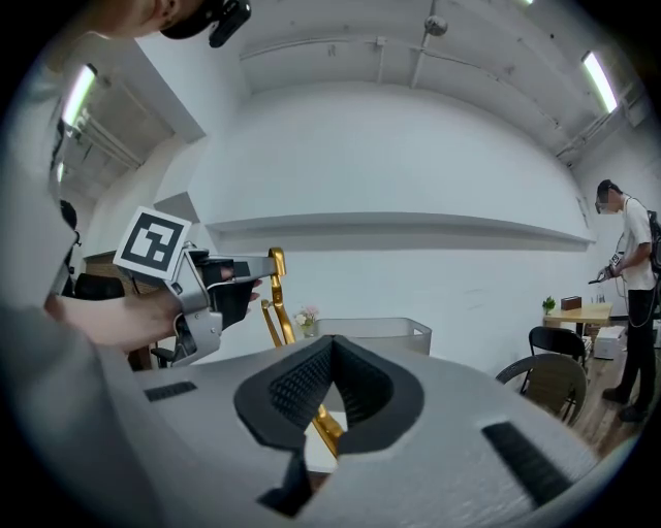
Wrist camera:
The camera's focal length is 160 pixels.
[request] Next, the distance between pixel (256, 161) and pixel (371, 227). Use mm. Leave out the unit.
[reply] 850
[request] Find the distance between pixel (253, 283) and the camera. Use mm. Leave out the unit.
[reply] 207
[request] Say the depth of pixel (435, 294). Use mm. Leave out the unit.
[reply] 787
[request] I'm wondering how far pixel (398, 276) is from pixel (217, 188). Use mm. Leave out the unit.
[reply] 1256
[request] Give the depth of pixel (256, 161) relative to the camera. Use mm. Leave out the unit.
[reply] 856
